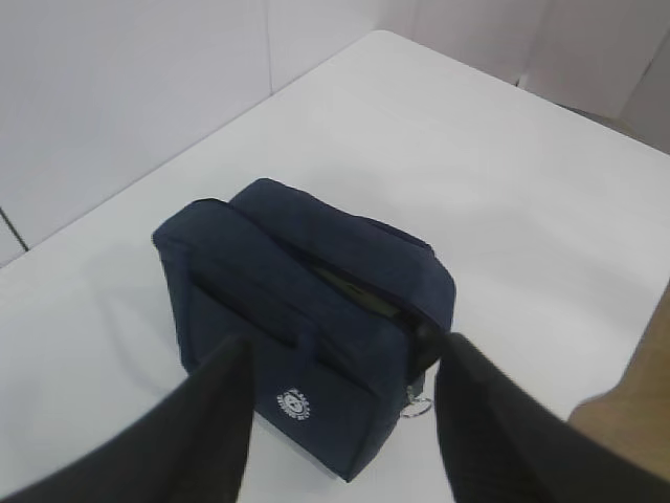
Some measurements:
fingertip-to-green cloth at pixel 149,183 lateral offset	green cloth not found
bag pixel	303,304
